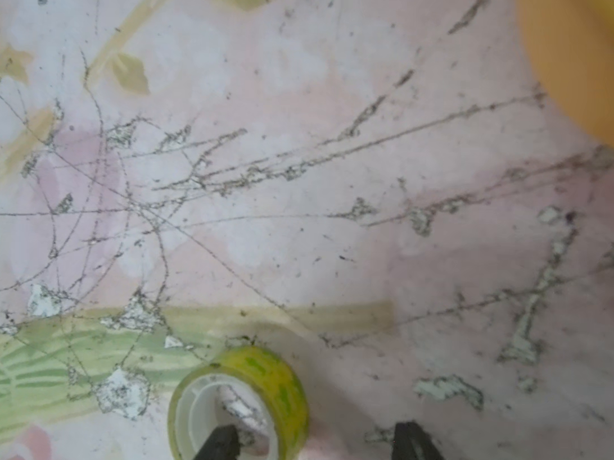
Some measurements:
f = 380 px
Q1. Has the tape roll at pixel (281, 382) got more than 0.06 m of space between it and the camera? Write 1 for yes and 0 for no.
A1. 1

Q2. Along the viewing direction, how far away is pixel (283, 337)? Give it in meters. Answer in a sentence.
A2. Its depth is about 0.122 m.

Q3. Please tell me the depth of pixel (59, 319) as seen from the camera. Give it in meters. Answer in a sentence.
A3. Its depth is about 0.158 m.

Q4. Depth-wise, which is further back, pixel (248, 188) or pixel (450, 187)? Answer in a sentence.
A4. The farther one is pixel (248, 188).

Q5. Give an estimate of the distance between the tape roll at pixel (281, 382) and pixel (245, 186). Give it in meters. Tell me briefly.
A5. 0.059 m

Q6. does pixel (169, 420) sit further than 0.2 m away from the lens
Write 1 for yes and 0 for no.
A6. 0

